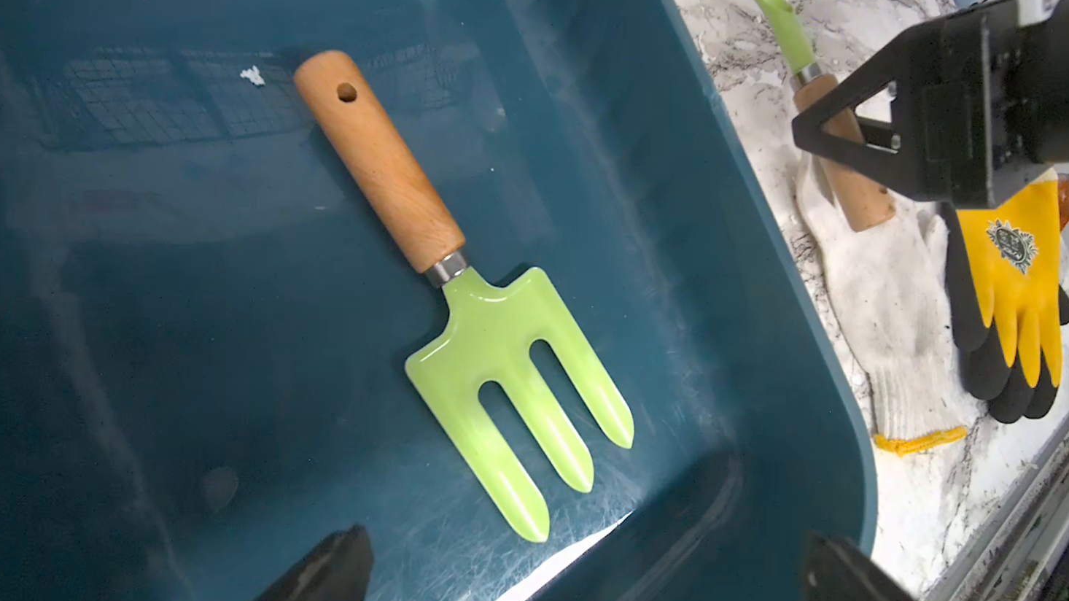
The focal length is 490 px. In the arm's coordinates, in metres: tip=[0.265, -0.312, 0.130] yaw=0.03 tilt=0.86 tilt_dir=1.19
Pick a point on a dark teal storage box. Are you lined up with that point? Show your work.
Dark teal storage box: at (179, 284)
Spot straight below the gripper: (460, 494)
Offset right in the picture ~ -0.102 m
Offset up in the picture ~ 0.068 m
Picture right, in the arm's axes = (cos(yaw), sin(yaw)) = (cos(0.03), sin(0.03)) = (1.000, 0.030)
Picture up, in the arm's axes = (-sin(yaw), cos(yaw)) = (-0.030, 1.000)
Move = offset right * picture right + offset up * picture up = -0.102 * (1.000, 0.030) + 0.068 * (-0.030, 1.000) = (-0.104, 0.065) m
Goal = tip + move = (0.265, -0.312) + (-0.104, 0.065) = (0.161, -0.247) m
Distance to move = sqrt((-0.104)**2 + 0.065**2) = 0.123 m
Lined up (within 0.02 m)? 0.123 >= 0.02, so no
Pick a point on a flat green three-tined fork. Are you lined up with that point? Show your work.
Flat green three-tined fork: at (496, 345)
Spot straight below the gripper: (460, 494)
Offset right in the picture ~ 0.010 m
Offset up in the picture ~ 0.056 m
Picture right, in the arm's axes = (cos(yaw), sin(yaw)) = (cos(0.03), sin(0.03)) = (1.000, 0.030)
Picture up, in the arm's axes = (-sin(yaw), cos(yaw)) = (-0.030, 1.000)
Move = offset right * picture right + offset up * picture up = 0.010 * (1.000, 0.030) + 0.056 * (-0.030, 1.000) = (0.008, 0.056) m
Goal = tip + move = (0.265, -0.312) + (0.008, 0.056) = (0.273, -0.256) m
Distance to move = sqrt(0.008**2 + 0.056**2) = 0.057 m
Lined up (within 0.02 m)? 0.057 >= 0.02, so no
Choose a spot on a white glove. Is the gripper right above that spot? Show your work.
White glove: at (884, 300)
Spot straight below the gripper: (460, 494)
Offset right in the picture ~ 0.275 m
Offset up in the picture ~ 0.104 m
Picture right, in the arm's axes = (cos(yaw), sin(yaw)) = (cos(0.03), sin(0.03)) = (1.000, 0.030)
Picture up, in the arm's axes = (-sin(yaw), cos(yaw)) = (-0.030, 1.000)
Move = offset right * picture right + offset up * picture up = 0.275 * (1.000, 0.030) + 0.104 * (-0.030, 1.000) = (0.272, 0.112) m
Goal = tip + move = (0.265, -0.312) + (0.272, 0.112) = (0.537, -0.200) m
Distance to move = sqrt(0.272**2 + 0.112**2) = 0.294 m
Lined up (within 0.02 m)? 0.294 >= 0.02, so no
